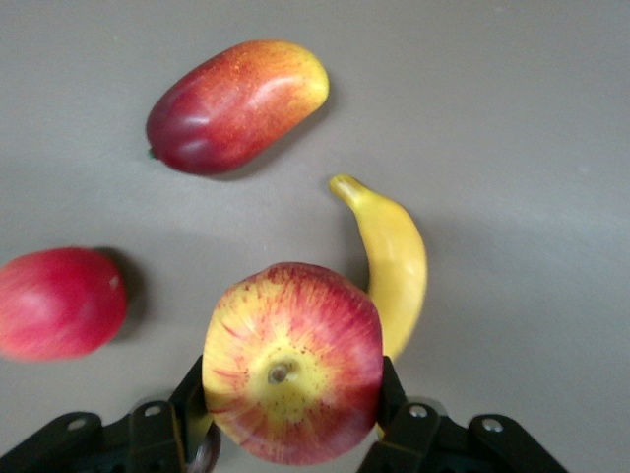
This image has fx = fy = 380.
1. distance camera the apple near (292, 363)
In millimeters, please.
Roughly 127 millimetres.
2. how far away is the plain red fruit near (59, 304) from the camera in this shot
In millimeters, please.
Roughly 224 millimetres.
3. How far back from the lens is the spot at pixel (402, 359) in millimeters?
Roughly 290 millimetres.
4. The spot at pixel (143, 254) — depth in millimeters?
Roughly 286 millimetres.
5. Work out how far the spot at pixel (477, 153) is from the camera's viewpoint. In millimeters, please.
Roughly 277 millimetres.
6. Next: the spot at pixel (229, 422) or the spot at pixel (383, 98), which is closer to the camera?
The spot at pixel (229, 422).
7. I'd like the distance from the camera to the spot at pixel (373, 109). In millimeters, please.
Roughly 275 millimetres.
8. Say how far the apple near (292, 363) is from the spot at pixel (243, 298). In millimeters, please.
Roughly 28 millimetres.
